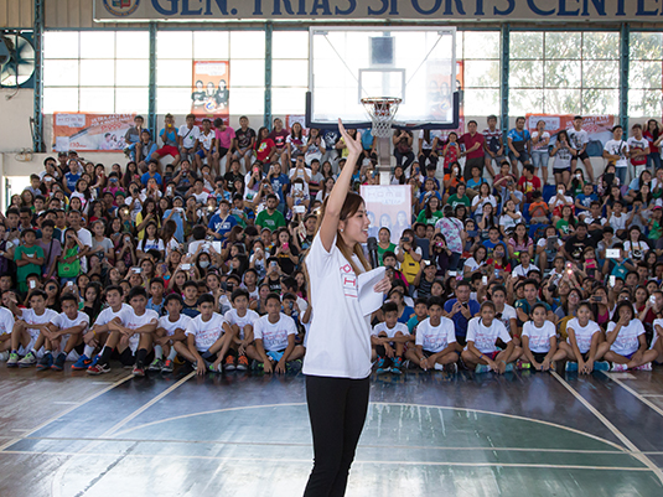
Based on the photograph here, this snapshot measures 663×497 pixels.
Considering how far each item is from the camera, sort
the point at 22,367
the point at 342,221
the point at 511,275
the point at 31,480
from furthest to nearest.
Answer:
the point at 511,275 > the point at 22,367 > the point at 31,480 > the point at 342,221

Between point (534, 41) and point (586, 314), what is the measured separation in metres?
10.2

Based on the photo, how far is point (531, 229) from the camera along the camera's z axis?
13.3 meters

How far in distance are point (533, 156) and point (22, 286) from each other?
1059 cm

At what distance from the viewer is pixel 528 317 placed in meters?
10.1

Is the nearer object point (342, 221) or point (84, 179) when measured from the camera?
point (342, 221)

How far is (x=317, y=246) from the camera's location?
11.1 feet

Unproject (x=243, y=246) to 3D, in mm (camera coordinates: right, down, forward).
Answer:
(-1440, -43, 12141)

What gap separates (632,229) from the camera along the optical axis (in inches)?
471

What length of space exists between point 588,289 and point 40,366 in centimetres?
745

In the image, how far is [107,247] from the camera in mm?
12460

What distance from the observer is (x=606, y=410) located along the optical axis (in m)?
7.31

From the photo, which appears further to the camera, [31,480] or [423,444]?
[423,444]

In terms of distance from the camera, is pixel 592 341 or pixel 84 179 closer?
pixel 592 341

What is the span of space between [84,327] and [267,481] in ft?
18.8

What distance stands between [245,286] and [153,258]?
1830 millimetres

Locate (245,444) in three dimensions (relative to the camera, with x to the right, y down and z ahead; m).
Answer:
(-0.69, 1.58, 6.03)

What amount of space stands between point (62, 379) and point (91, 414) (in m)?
2.03

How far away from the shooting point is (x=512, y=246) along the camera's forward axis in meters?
12.3

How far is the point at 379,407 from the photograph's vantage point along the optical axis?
7.39 metres

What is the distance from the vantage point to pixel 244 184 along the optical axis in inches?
594

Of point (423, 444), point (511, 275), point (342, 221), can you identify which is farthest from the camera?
point (511, 275)

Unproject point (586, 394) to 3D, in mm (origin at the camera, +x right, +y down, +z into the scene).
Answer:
(2815, 1611, 8059)
